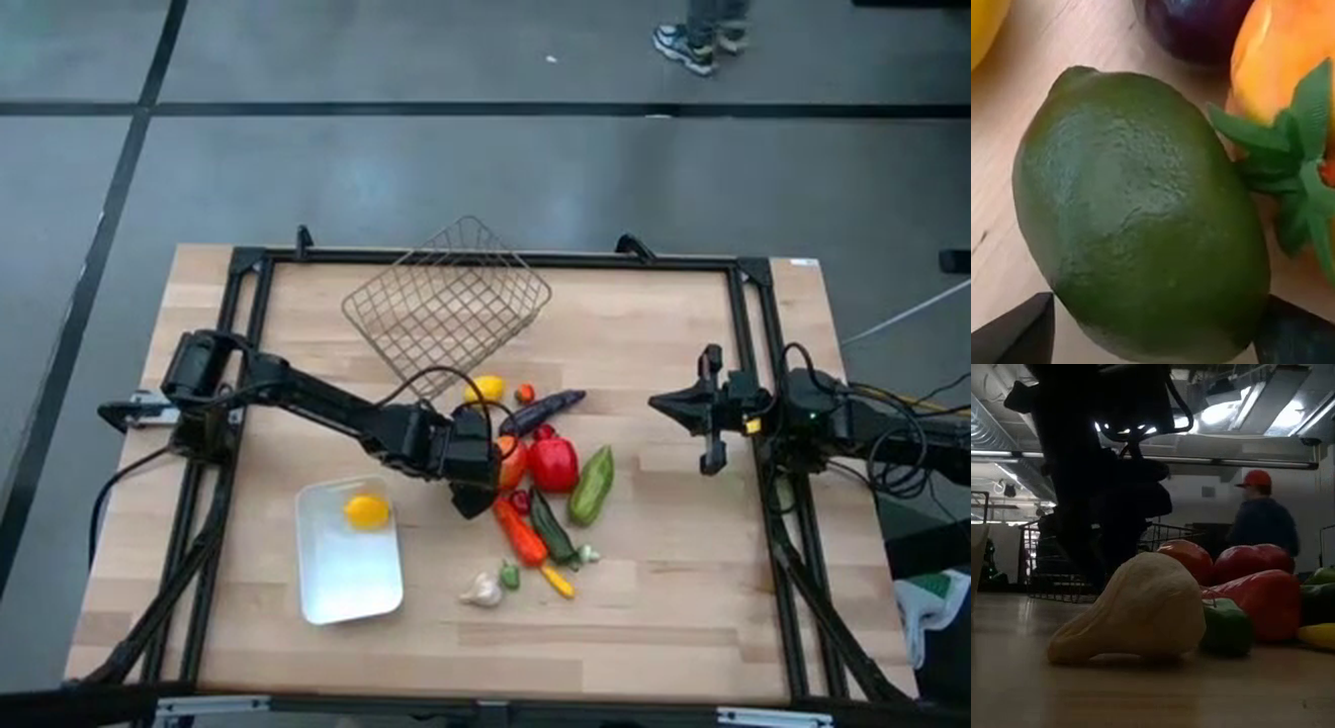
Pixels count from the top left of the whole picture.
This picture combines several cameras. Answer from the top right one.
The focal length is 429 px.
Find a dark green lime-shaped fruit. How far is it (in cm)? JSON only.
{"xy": [1140, 219], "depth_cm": 7.9}
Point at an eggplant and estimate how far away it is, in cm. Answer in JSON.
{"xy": [1197, 27], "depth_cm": 10.3}
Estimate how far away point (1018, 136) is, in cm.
13.3
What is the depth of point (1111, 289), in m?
0.083
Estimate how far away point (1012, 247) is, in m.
0.131
